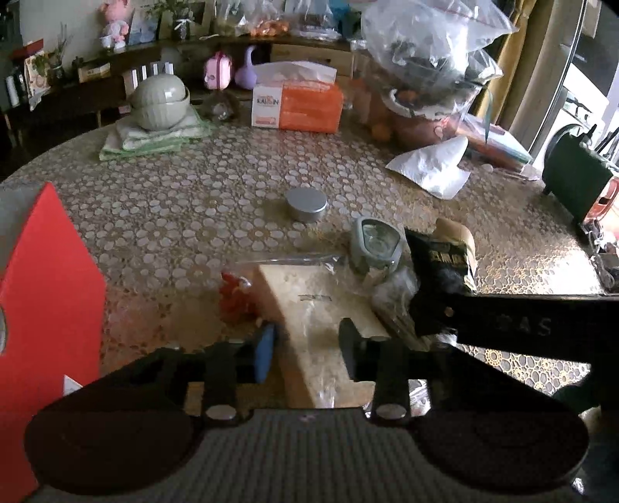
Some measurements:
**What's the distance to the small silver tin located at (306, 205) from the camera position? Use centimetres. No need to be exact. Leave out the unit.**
27

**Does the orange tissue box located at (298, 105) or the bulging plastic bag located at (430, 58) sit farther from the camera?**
orange tissue box

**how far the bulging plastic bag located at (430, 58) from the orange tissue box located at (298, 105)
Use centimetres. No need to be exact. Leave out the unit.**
20

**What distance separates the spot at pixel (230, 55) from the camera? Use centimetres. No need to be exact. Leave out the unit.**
126

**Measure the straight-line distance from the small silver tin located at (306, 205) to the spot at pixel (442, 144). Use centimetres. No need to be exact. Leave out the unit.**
24

